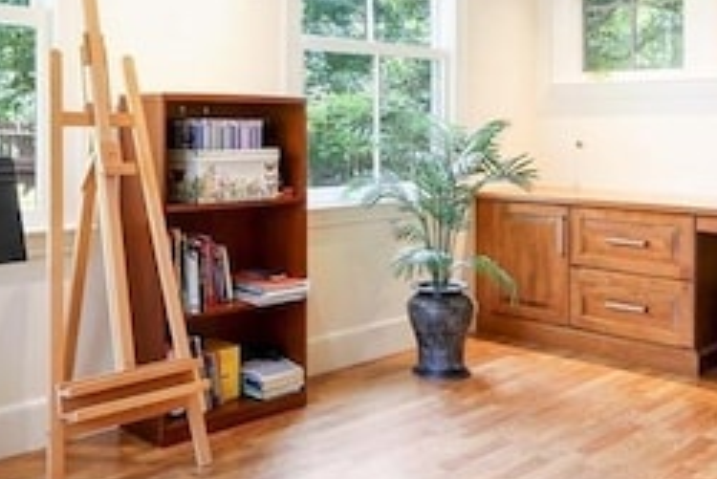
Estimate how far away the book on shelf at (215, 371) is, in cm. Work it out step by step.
Edges: (196, 335), (217, 407)
Physical size ≈ 28.9 cm
Size in pixels = √((217 − 196)² + (407 − 335)²) = 75 px
Focal length ≈ 880 px
Depth = focal length × physical size ÷ size in pixels = 880 × 28.9 ÷ 75 = 339.1 cm
